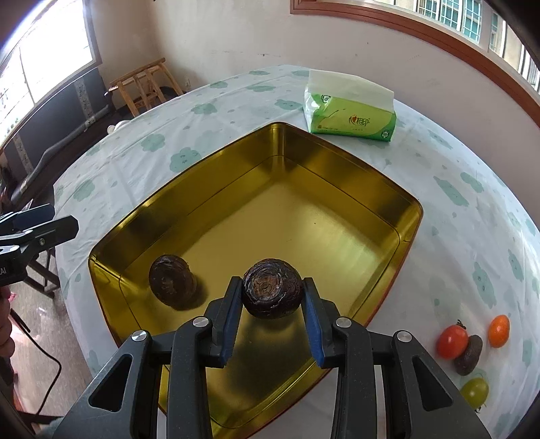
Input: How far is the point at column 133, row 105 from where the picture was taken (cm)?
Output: 86.8 centimeters
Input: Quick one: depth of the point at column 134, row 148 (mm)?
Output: 284 millimeters
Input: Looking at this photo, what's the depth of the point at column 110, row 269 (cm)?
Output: 14.6 centimeters
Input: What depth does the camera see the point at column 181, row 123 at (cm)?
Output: 31.3 centimeters
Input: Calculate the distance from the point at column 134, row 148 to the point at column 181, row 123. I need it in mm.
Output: 95 millimeters
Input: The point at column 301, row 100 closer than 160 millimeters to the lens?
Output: no
